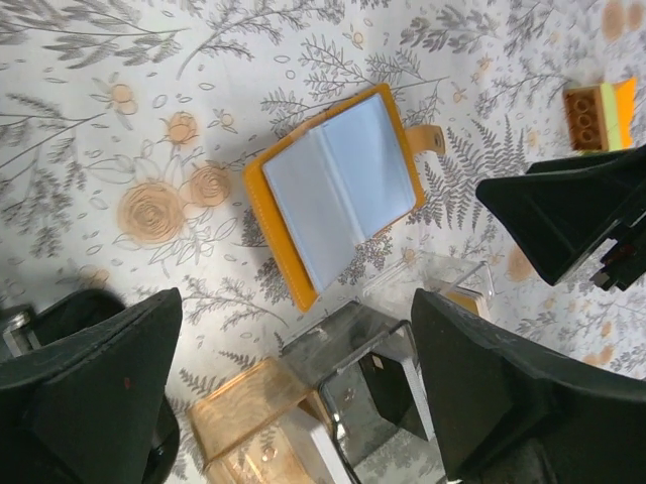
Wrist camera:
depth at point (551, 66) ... 42.6 cm
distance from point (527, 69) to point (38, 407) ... 45.6 cm
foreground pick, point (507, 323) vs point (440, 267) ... point (440, 267)
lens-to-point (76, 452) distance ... 7.8 cm
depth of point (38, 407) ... 6.7 cm
